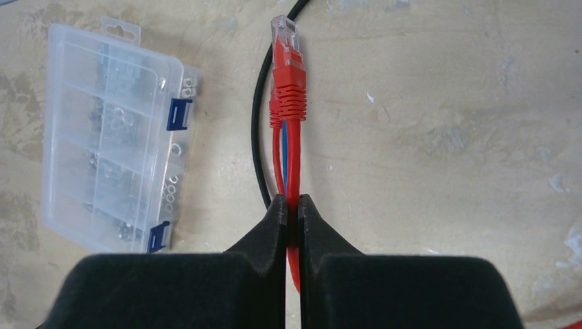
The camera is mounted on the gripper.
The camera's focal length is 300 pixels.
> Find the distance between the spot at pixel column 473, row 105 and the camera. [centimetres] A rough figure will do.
I'd say 20 cm.
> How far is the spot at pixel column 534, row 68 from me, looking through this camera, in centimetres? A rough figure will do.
Close to 19 cm.
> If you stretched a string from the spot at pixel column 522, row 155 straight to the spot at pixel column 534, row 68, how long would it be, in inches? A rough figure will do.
It's about 2 in.
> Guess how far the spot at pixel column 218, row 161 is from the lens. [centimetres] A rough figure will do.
Looks like 28 cm.
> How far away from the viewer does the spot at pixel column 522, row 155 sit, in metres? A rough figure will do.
Looks like 0.20 m.
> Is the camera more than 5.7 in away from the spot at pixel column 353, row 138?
Yes.
